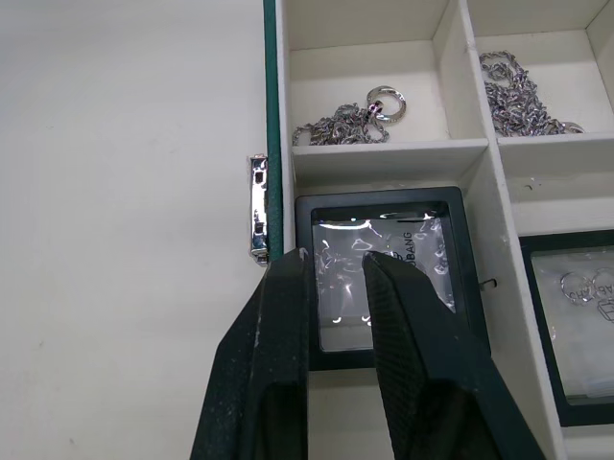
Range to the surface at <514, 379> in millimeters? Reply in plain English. Depth: 124 millimetres.
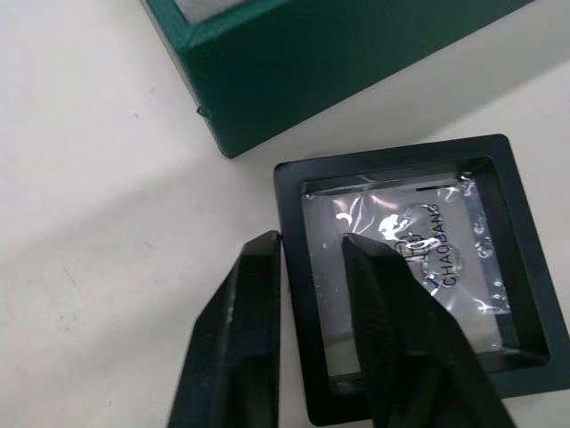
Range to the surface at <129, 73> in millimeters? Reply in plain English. Depth: 120 millimetres.
